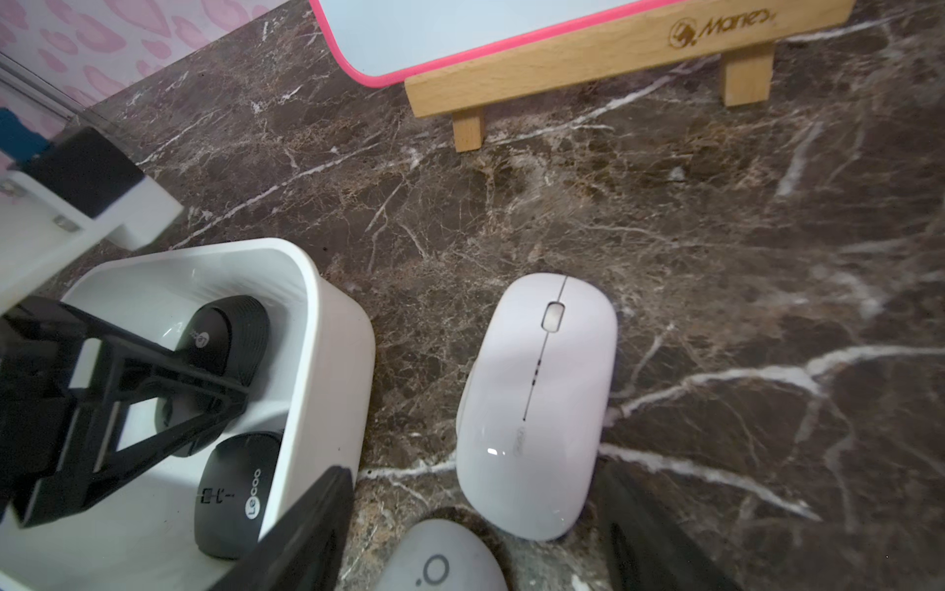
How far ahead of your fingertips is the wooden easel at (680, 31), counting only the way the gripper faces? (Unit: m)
~0.111 m
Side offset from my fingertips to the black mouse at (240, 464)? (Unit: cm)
12.9 cm left
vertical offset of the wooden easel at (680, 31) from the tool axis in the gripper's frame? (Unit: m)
0.119 m up
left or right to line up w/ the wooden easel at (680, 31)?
right
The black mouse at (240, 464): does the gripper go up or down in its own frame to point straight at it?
down
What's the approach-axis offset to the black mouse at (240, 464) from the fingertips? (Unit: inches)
~2.5 in
